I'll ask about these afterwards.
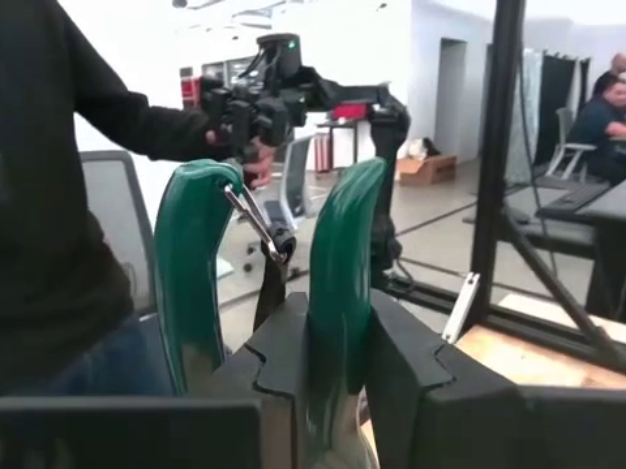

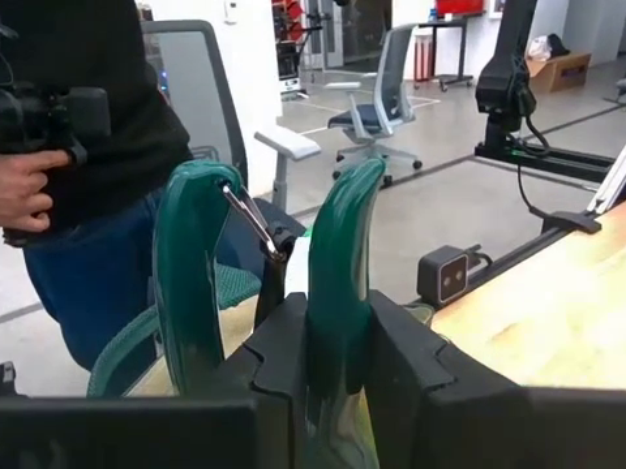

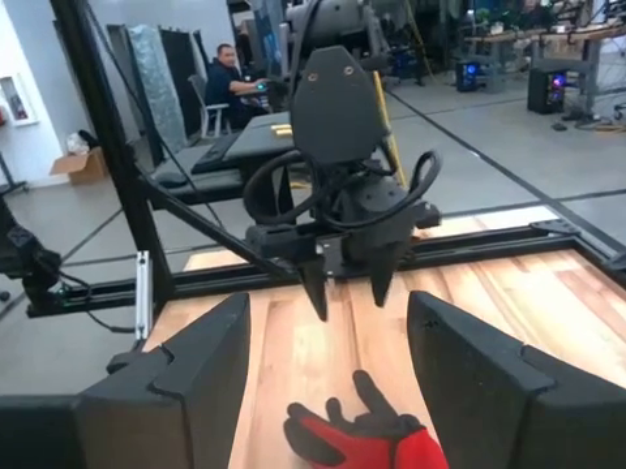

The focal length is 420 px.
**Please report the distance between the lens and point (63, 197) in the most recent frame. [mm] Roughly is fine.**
Close to 4778 mm.

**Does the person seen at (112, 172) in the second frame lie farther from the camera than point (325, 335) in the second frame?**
Yes

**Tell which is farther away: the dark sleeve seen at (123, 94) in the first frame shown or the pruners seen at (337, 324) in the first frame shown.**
It would be the dark sleeve.

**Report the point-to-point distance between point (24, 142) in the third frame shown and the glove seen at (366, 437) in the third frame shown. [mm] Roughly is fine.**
Just about 6045 mm.

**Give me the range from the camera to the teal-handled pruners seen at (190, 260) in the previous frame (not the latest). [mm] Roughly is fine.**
Maybe 87 mm.

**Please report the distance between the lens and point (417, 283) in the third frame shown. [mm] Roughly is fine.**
It's 707 mm away.

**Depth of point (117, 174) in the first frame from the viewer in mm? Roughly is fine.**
It's 1405 mm away.

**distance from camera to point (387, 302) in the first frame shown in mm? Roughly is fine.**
Somewhere near 97 mm.

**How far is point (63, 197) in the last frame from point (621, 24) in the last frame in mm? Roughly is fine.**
Approximately 6073 mm.

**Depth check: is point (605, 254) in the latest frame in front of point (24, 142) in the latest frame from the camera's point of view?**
Yes

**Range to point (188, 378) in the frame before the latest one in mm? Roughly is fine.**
89 mm or so.

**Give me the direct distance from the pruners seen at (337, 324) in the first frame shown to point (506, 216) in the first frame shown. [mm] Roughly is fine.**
It comes to 756 mm.

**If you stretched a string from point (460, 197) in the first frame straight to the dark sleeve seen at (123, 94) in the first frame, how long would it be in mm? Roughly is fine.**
~4836 mm

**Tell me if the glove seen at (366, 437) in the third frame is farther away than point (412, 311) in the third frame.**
Yes

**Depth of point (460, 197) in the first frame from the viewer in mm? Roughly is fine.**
5091 mm from the camera.

